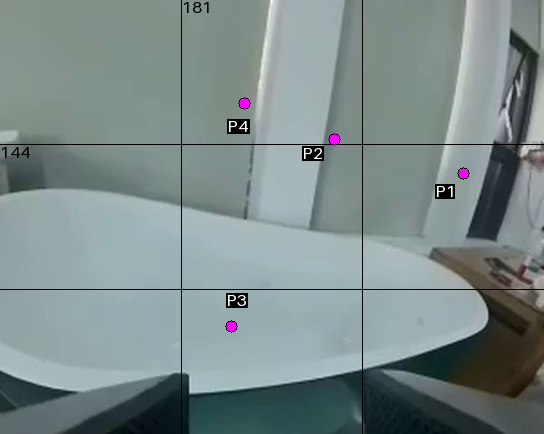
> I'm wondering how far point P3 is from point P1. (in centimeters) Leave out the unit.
132.4
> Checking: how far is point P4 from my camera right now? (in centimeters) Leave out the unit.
99.0
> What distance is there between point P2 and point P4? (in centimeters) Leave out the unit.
41.5
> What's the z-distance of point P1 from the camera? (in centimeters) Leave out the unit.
122.6
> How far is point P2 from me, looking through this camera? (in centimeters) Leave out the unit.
115.3
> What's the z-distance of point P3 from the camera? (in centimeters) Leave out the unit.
84.1
